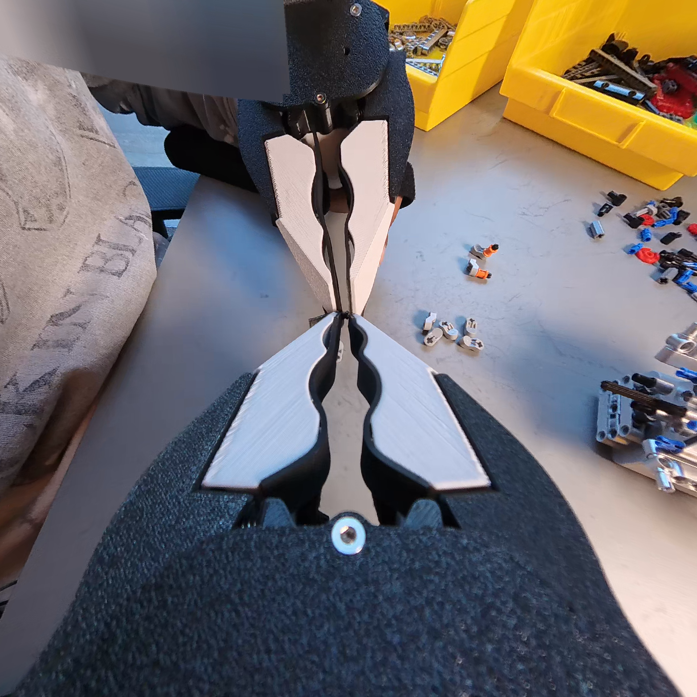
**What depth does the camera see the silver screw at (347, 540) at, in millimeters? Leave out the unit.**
55

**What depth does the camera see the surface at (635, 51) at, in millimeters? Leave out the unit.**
393

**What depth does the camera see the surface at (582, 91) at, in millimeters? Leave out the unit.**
276

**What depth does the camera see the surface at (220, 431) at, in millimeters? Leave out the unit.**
76

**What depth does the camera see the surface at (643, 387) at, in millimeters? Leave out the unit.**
161

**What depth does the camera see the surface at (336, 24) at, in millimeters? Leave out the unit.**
143

